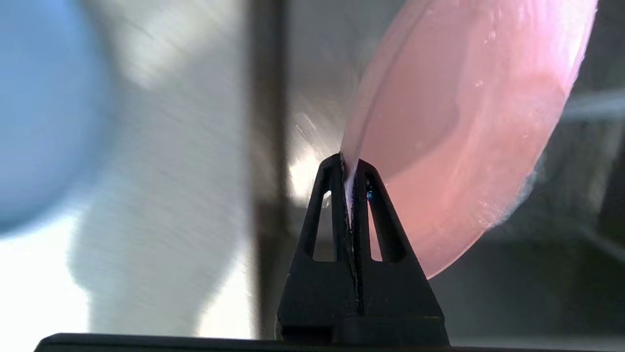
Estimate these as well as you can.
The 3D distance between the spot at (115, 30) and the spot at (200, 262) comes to 7.1 inches.
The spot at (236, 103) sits 9.0 inches from the camera.
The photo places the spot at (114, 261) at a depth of 10.1 inches.
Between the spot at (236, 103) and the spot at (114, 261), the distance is 6.5 inches.
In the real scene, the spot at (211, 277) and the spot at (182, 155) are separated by 4.1 inches, point to point.
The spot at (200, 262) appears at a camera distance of 10.4 inches.
